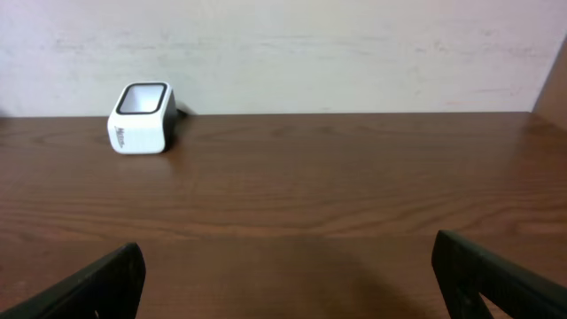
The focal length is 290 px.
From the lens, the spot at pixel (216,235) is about 32.1 centimeters away.
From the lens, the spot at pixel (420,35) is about 52.6 centimeters away.
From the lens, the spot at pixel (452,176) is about 40.8 centimeters away.
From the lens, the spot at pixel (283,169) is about 43.1 centimeters away.
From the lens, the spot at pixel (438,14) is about 50.8 centimeters away.
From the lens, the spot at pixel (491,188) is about 38.5 centimeters away.
